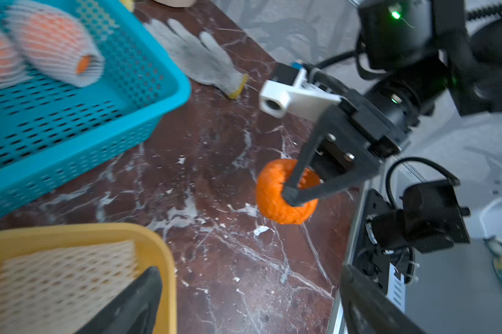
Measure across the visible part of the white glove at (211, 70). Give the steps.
Physical size ~ 21.8 cm
Edge pixels: (168, 22), (236, 97)
Apparent size = sqrt((236 - 168)**2 + (97 - 22)**2) = 101 px
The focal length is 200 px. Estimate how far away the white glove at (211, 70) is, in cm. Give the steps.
Distance from the camera = focal length * physical size / apparent size = 200 * 21.8 / 101 = 43.2 cm
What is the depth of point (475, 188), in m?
0.278
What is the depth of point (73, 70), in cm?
25.0
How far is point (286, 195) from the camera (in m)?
0.171
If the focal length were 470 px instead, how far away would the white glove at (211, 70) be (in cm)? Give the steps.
Distance from the camera = focal length * physical size / apparent size = 470 * 21.8 / 101 = 101.4 cm
